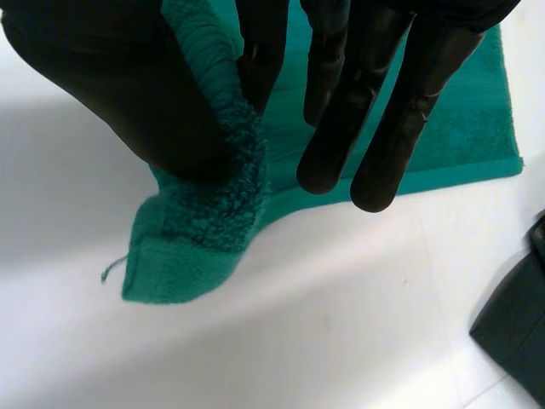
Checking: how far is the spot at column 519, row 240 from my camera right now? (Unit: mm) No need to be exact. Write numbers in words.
three hundred nineteen millimetres

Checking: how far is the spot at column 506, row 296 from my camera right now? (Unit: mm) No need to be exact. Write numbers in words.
three hundred millimetres

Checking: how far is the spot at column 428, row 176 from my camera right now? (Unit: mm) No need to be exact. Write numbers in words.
two hundred seventy-seven millimetres

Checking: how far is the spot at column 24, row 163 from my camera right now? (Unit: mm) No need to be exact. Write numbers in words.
one hundred seventy-eight millimetres

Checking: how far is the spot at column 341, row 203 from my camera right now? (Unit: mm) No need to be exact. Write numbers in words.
two hundred forty-six millimetres

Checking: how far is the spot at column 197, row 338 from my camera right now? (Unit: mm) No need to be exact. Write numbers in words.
two hundred four millimetres

